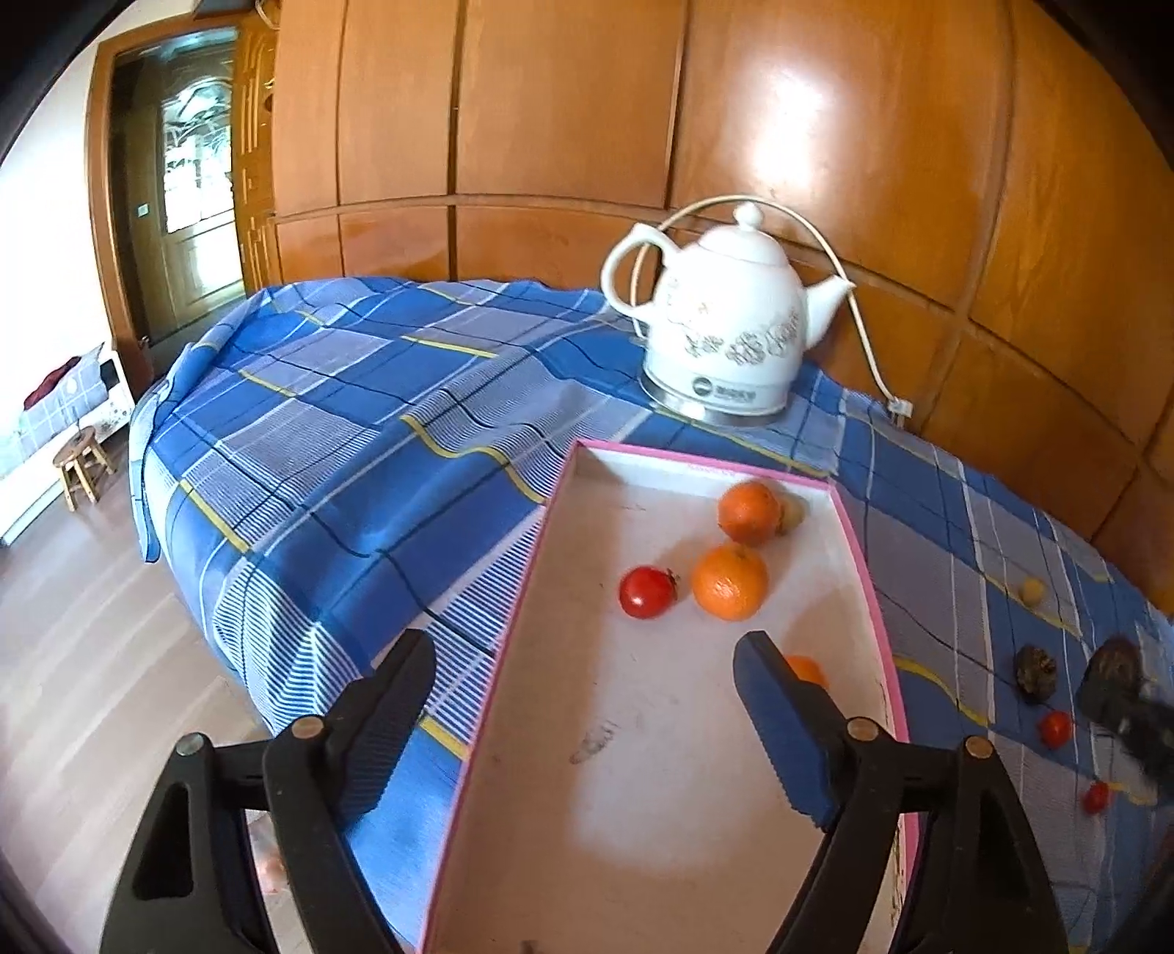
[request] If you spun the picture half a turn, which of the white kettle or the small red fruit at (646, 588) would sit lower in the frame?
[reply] the white kettle
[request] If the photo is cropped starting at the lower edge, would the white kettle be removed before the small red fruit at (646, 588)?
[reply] no
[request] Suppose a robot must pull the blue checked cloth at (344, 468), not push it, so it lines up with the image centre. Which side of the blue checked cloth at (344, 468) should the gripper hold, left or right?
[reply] right
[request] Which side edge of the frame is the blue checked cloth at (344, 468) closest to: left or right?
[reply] left
